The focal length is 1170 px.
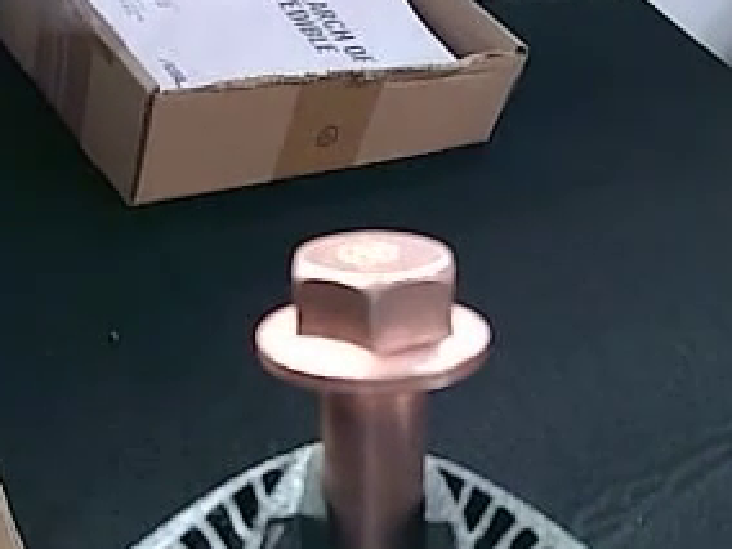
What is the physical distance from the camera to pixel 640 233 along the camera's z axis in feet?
1.80

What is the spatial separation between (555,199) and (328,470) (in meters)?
0.44

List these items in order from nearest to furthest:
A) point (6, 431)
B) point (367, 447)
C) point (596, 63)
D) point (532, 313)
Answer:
point (367, 447) < point (6, 431) < point (532, 313) < point (596, 63)

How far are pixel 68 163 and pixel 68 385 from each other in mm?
110

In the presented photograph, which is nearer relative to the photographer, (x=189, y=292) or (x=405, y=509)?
(x=405, y=509)

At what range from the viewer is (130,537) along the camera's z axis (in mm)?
329

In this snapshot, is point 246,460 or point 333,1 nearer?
point 246,460

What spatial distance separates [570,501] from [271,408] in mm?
107

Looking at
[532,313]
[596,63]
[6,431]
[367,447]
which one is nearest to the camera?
[367,447]

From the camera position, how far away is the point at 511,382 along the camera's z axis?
17.09 inches

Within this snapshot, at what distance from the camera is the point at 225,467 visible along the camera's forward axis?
0.36m

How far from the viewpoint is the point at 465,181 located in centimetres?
52.8

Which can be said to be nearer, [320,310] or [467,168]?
[320,310]

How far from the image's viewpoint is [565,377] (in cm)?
44.8

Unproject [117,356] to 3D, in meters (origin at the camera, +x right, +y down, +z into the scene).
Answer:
(-0.078, 0.026, 0.378)

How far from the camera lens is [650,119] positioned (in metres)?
0.65

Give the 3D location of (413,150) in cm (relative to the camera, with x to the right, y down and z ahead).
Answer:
(2.1, -5.4, 51.1)

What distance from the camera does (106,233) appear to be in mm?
420

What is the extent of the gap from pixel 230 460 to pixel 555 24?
0.42 m

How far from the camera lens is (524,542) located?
0.10 m

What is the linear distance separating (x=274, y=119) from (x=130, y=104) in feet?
0.19

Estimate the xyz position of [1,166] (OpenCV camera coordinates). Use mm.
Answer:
(-128, -38, 428)

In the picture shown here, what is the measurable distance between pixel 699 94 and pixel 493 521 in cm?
63.1
